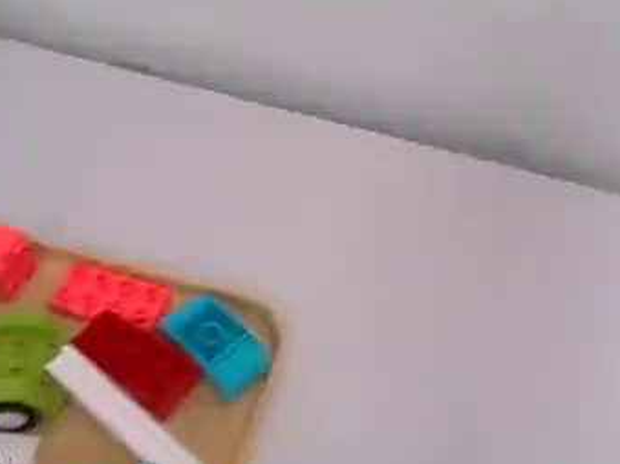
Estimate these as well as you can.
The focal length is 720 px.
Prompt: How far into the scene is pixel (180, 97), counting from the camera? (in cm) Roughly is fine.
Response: 58 cm.

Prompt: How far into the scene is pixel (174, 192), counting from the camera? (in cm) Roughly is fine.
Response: 51 cm.

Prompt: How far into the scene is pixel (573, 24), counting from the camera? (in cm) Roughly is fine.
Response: 46 cm.

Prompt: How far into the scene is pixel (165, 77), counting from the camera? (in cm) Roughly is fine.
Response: 62 cm.

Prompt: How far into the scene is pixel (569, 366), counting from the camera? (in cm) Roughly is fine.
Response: 42 cm.

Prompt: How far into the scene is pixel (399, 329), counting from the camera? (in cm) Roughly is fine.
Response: 43 cm.

